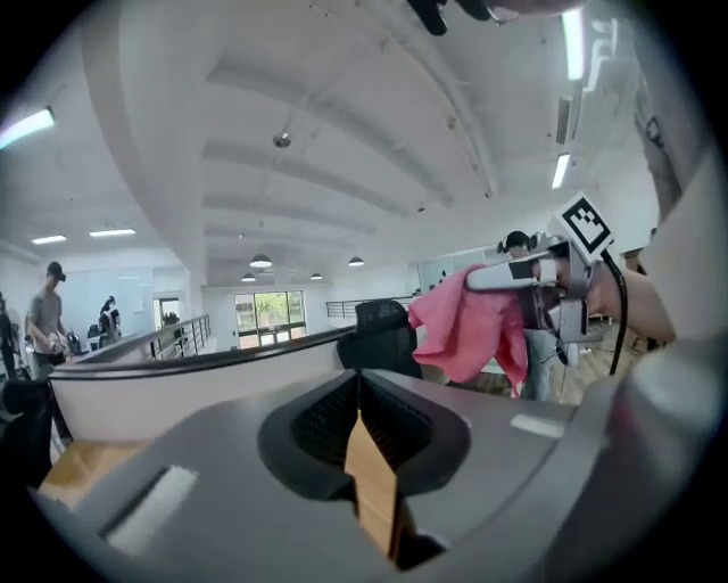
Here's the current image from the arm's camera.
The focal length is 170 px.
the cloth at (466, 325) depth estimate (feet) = 0.6
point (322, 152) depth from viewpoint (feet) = 8.5
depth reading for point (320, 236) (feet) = 19.5
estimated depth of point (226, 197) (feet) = 9.9
